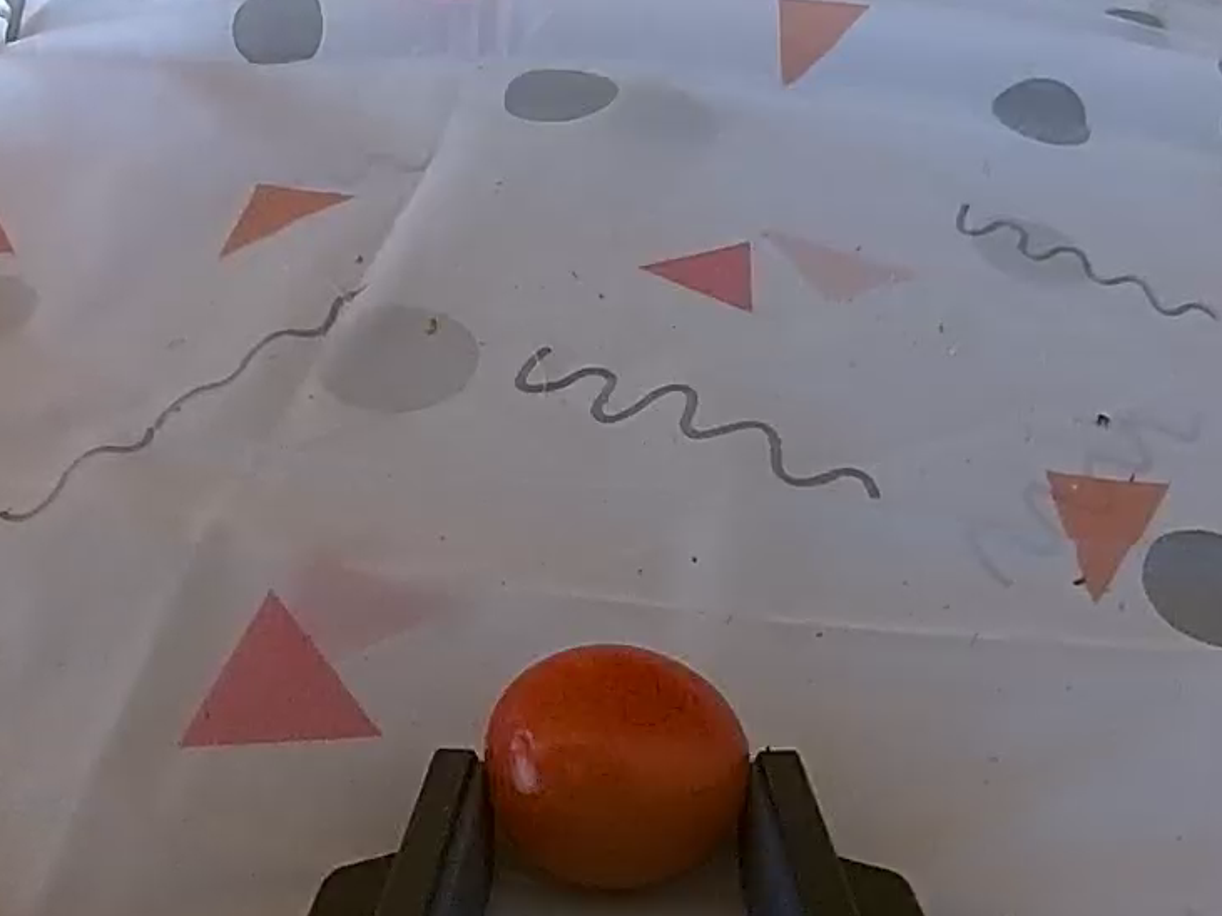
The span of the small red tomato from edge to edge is 1 in.
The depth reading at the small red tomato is 4 in.
